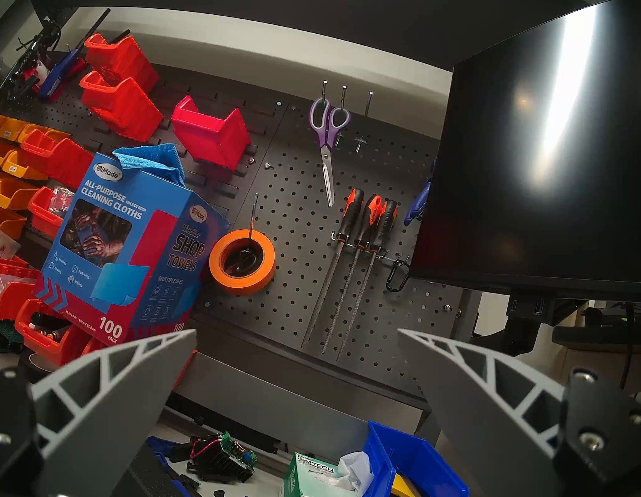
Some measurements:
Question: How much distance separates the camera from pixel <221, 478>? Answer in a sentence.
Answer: From where the picture was taken, pixel <221, 478> is about 0.404 m away.

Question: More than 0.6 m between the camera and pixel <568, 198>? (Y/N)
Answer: N.

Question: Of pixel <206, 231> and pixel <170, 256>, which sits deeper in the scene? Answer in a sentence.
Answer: Seen from the camera, of pixel <206, 231> and pixel <170, 256> the further one is pixel <206, 231>.

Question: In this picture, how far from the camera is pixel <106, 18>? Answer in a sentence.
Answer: In camera coordinates, pixel <106, 18> has a depth of 0.875 m.

